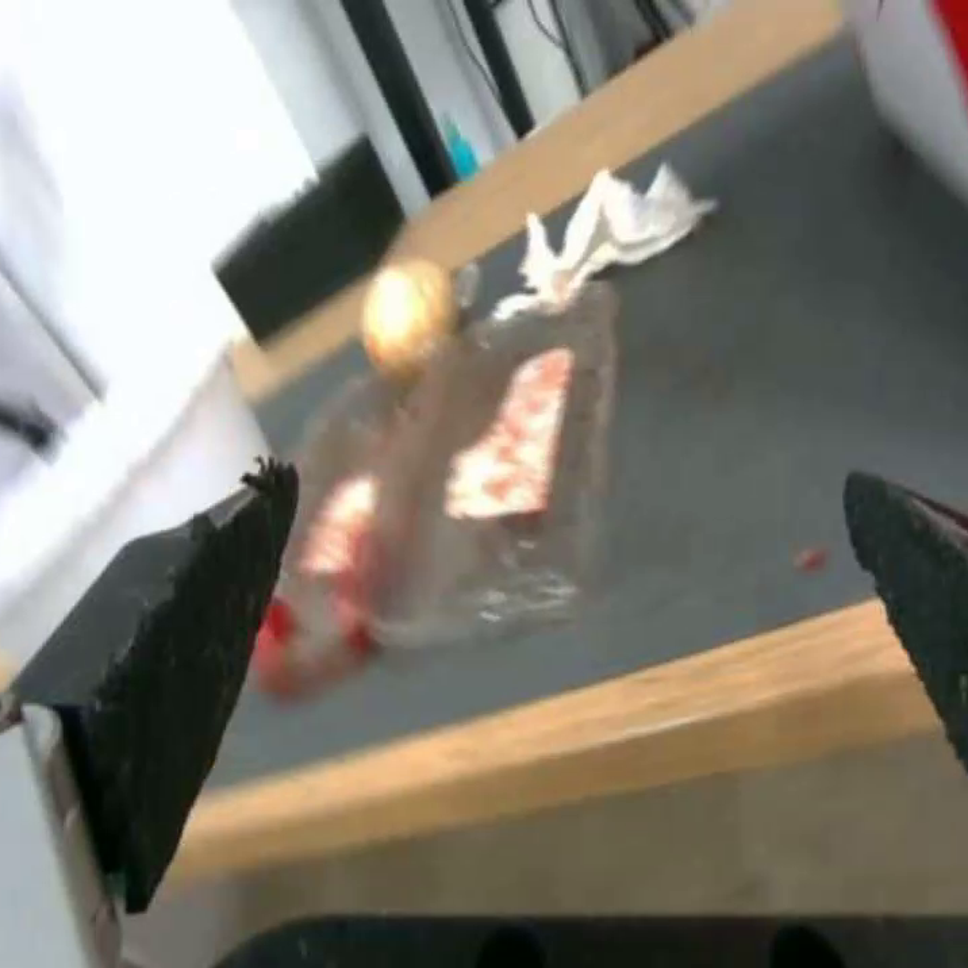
<question>For a 0.2 meters opening, is the wrapped beige ball narrow enough? (yes/no)</question>
<answer>yes</answer>
<question>Kindly provide the distance between the wrapped beige ball and the crumpled white tissue. Measure in metres.</question>
<answer>0.153 meters</answer>
<question>Estimate the distance from the camera to the crumpled white tissue. Measure in metres.</question>
<answer>0.423 meters</answer>
